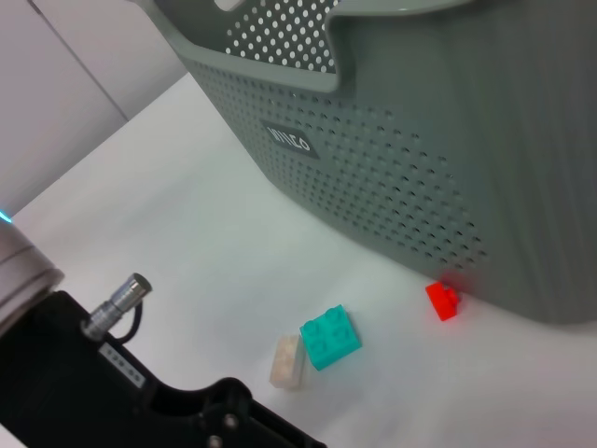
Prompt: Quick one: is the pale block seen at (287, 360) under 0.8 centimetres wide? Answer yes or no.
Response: no

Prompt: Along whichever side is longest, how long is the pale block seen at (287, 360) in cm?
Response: 3.5 centimetres

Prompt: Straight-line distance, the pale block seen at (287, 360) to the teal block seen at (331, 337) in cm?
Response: 3.2 centimetres

